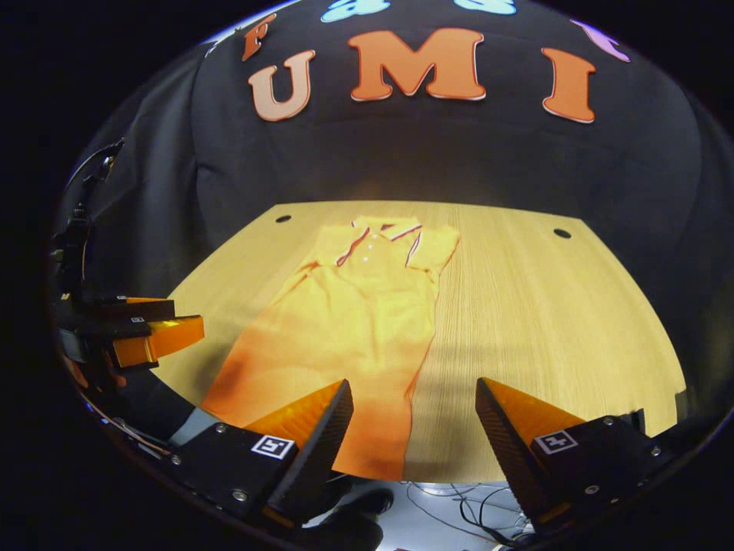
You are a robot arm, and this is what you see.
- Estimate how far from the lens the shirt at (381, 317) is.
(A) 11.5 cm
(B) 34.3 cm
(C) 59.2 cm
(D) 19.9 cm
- B
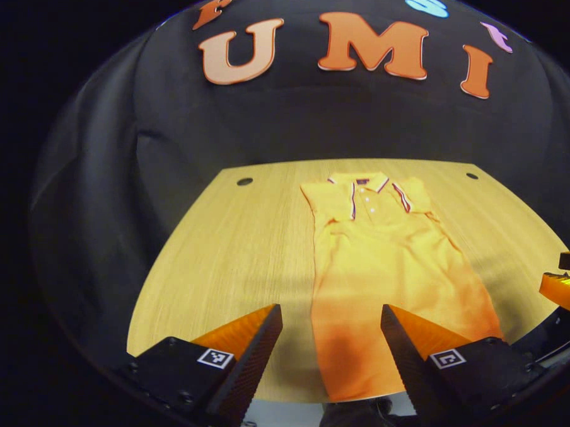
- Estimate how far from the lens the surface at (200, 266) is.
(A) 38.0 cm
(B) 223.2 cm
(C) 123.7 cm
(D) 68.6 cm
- A
